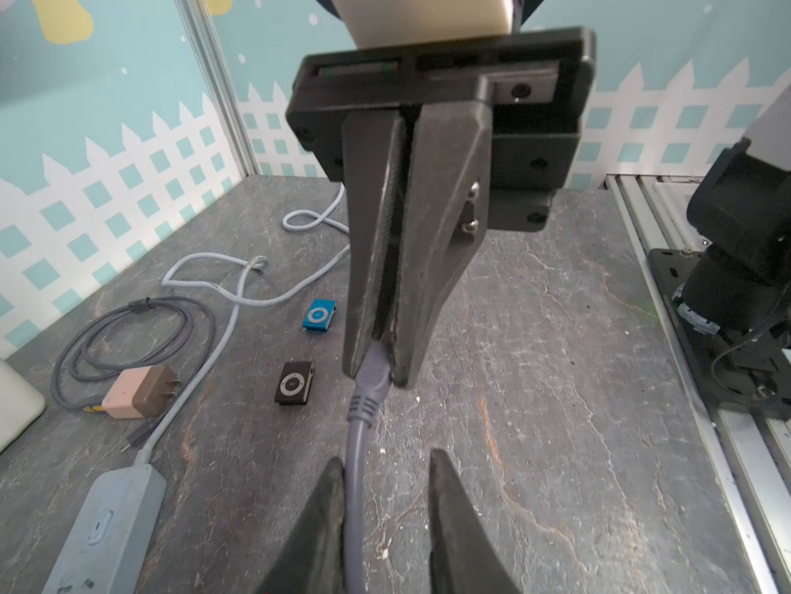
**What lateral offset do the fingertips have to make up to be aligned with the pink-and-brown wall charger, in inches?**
8.9 inches to the left.

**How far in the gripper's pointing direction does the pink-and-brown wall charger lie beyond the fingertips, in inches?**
6.7 inches.

